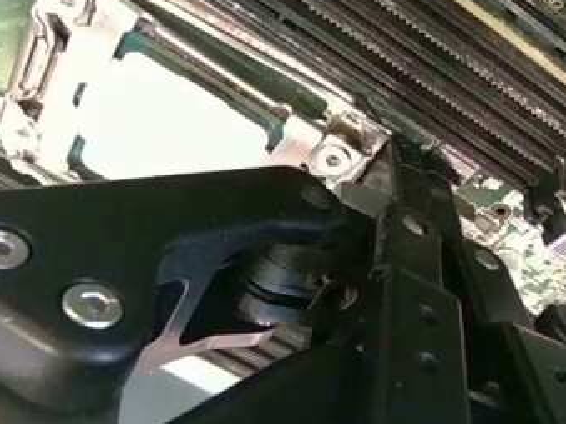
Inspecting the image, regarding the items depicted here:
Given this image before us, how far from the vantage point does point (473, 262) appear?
0.379 ft

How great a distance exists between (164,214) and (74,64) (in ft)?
0.275

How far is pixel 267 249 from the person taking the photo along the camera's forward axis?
0.106 metres

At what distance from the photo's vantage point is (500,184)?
0.529ft

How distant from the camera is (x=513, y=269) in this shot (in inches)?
6.95

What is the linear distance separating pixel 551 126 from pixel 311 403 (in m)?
0.100

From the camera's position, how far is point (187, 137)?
167 mm

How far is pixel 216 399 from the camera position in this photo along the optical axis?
7.4 cm

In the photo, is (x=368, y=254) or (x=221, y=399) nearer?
(x=221, y=399)

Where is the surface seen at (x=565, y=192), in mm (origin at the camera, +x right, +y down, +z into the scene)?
(63, -4, 142)

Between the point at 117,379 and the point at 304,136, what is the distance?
0.097m

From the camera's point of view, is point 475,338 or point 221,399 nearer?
point 221,399

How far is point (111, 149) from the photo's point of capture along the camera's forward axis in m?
0.176

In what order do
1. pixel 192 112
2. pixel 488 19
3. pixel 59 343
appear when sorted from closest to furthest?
pixel 59 343 → pixel 488 19 → pixel 192 112

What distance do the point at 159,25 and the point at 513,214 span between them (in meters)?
0.098

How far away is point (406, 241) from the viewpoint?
0.356ft

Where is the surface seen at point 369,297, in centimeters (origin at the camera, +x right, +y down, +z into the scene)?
(1.3, 1.2, 9.4)

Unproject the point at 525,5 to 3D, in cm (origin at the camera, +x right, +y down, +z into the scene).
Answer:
(4.9, -4.2, 13.0)

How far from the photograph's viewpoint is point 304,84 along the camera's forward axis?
15.5 centimetres

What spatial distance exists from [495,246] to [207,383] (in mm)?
111

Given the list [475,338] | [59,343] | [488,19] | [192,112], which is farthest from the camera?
[192,112]

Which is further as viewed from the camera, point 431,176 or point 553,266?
point 553,266

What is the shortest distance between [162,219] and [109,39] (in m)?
0.078
